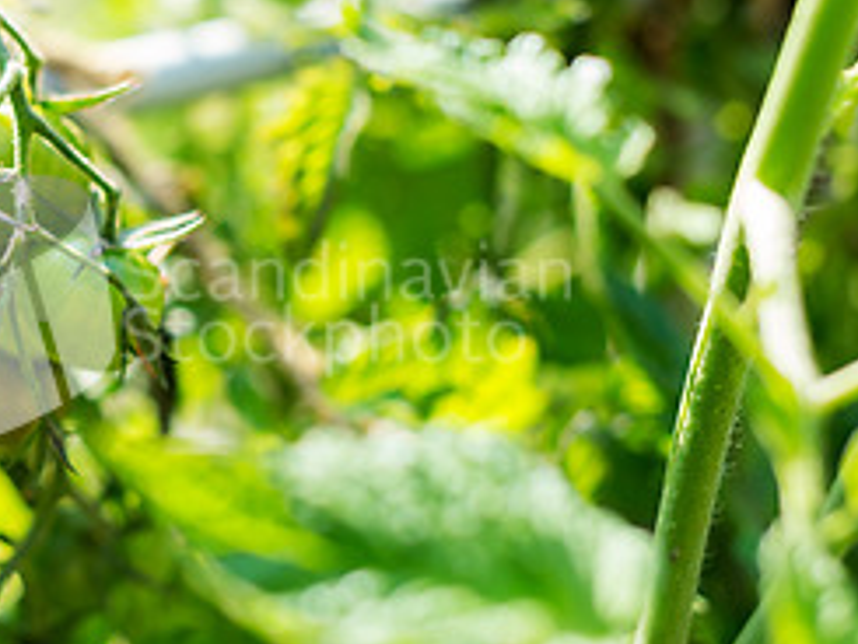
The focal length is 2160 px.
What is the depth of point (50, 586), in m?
0.719
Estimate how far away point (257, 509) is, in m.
0.434
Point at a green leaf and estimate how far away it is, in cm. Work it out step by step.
Location: (411, 554)
Edges: (103, 456), (635, 603)
Apparent span = √((635 − 103)² + (603 − 456)²) = 552 px
True span ≈ 11.1 cm
Distance from the camera = focal length × true span / apparent span = 2160 × 11.1 / 552 = 43.4 cm
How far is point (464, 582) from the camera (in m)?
0.431
